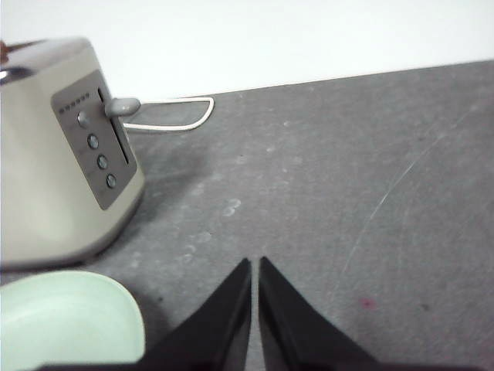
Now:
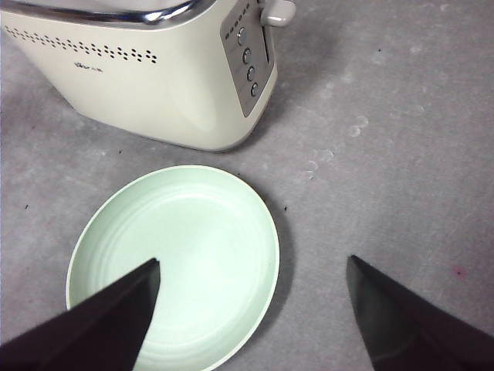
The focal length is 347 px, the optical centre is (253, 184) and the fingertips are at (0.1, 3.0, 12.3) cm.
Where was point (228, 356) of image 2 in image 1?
out of view
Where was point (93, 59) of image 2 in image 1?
out of view
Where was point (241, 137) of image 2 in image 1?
[101, 235]
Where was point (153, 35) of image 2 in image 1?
out of view
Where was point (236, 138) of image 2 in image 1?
[94, 236]
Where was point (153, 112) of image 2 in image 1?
out of view
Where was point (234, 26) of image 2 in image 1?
[70, 105]
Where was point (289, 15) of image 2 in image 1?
[131, 104]
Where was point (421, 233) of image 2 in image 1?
[315, 277]
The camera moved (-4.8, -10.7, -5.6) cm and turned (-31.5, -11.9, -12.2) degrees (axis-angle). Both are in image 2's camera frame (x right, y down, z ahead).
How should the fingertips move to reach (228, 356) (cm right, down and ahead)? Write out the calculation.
In image 1: out of view, so can't triangulate
Depth by eye ~ 27.1 cm
Right of the camera = (x - centre x) * depth / focal length = (228 - 253) * 27.1 / 347 = -2.0 cm
Down from the camera = (y - centre y) * depth / focal length = (356 - 184) * 27.1 / 347 = 13.4 cm
From the fingertips = (right, down, depth) - fingertips = (-2.0, 13.4, 27.1) - (0.1, 3.0, 12.3) = (-2.1, 10.4, 14.8) cm
If I closed now, would that point be between the fingertips? no
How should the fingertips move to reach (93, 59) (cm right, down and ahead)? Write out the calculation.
In image 1: out of view, so can't triangulate
Depth by eye ~ 30.6 cm
Right of the camera ~ -14.0 cm
Down from the camera ~ -10.9 cm
From the fingertips = (right, down, depth) - fingertips = (-14.0, -10.9, 30.6) - (0.1, 3.0, 12.3) = (-14.1, -13.9, 18.3) cm
If I closed now, would that point be between the fingertips? no
